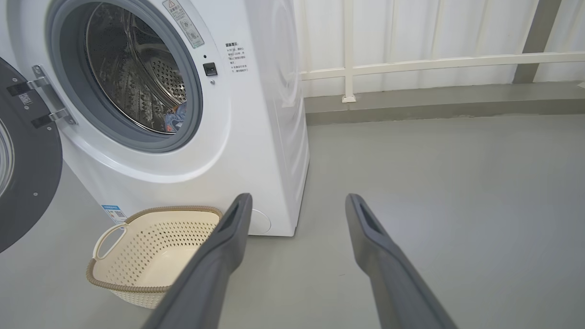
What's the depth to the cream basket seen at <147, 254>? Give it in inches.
24.1 in from the camera.
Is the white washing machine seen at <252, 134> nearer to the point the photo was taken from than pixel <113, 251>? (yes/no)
Yes
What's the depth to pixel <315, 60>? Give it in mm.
That's 1114 mm.
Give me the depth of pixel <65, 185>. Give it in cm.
106.8 cm or so.
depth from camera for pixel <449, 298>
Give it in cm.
Somewhere near 43.1 cm.
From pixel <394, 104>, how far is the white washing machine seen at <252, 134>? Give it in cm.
Straight line: 88.0 cm.
